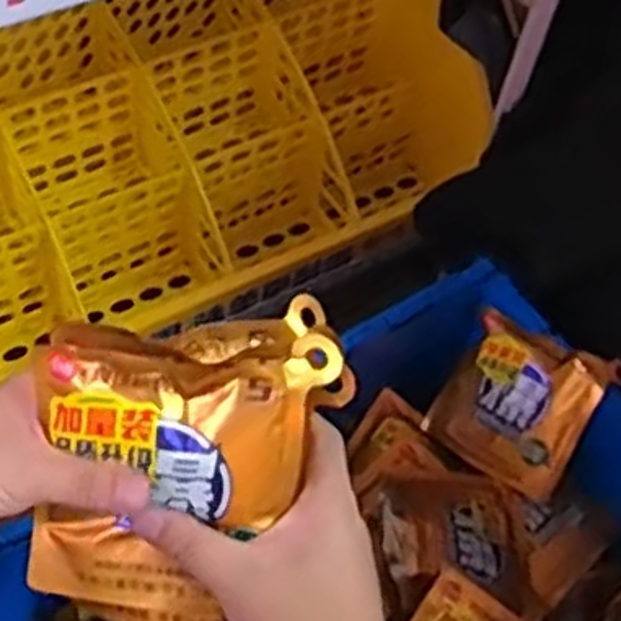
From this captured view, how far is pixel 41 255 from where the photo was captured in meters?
0.921

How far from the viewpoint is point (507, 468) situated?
2.847 ft

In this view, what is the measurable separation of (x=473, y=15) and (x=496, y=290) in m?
0.284

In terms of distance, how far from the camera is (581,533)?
868 mm

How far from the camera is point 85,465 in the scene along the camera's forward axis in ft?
1.484

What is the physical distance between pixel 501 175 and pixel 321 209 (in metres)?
0.203

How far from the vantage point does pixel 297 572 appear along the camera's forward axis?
455 millimetres

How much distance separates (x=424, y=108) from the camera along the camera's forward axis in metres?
1.173

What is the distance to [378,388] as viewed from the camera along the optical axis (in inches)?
36.80

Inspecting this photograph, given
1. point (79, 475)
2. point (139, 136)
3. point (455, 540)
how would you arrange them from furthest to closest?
point (139, 136)
point (455, 540)
point (79, 475)

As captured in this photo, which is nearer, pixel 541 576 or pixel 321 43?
pixel 541 576

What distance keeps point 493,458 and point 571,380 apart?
96 mm

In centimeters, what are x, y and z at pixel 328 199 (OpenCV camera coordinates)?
(1.9, -12.6, 111.5)

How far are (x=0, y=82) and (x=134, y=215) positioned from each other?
0.210 meters

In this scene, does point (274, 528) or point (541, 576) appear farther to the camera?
point (541, 576)

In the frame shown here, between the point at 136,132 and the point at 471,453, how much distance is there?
1.541 ft

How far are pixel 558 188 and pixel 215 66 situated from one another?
0.376 meters

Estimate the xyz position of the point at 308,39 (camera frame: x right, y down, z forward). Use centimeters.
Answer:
(-0.2, -29.5, 105.8)

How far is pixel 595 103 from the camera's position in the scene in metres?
1.004

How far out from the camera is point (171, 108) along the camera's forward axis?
1.020m

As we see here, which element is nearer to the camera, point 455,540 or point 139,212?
point 455,540

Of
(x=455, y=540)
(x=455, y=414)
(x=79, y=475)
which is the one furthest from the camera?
(x=455, y=414)

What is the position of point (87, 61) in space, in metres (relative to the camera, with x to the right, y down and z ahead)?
(-0.241, -0.269, 1.032)
